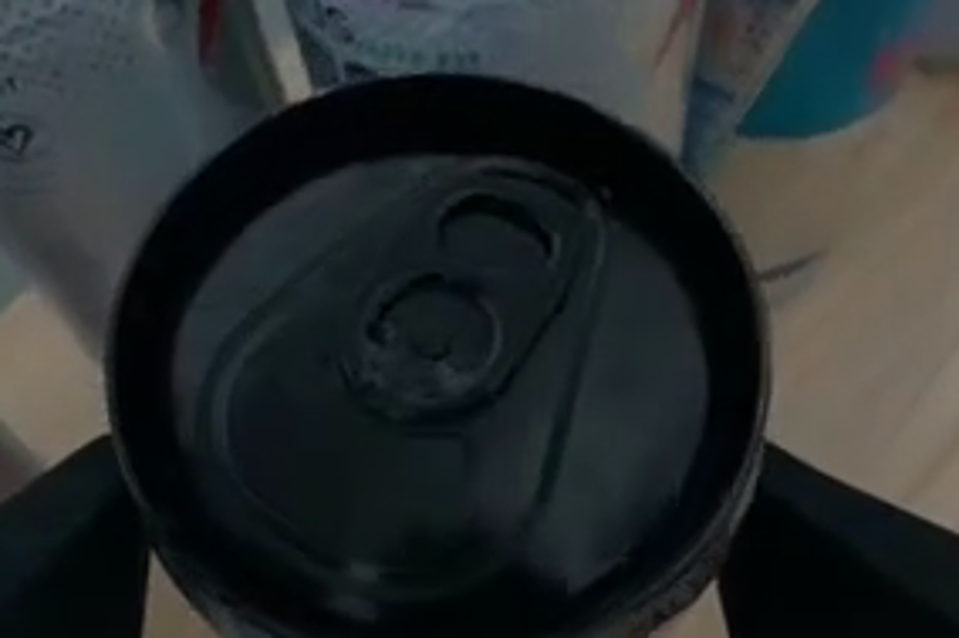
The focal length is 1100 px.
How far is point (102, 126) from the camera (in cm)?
14.5
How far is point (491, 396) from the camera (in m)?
0.083
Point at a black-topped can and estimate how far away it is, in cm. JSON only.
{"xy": [437, 335], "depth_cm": 8.5}
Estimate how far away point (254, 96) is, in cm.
16.5
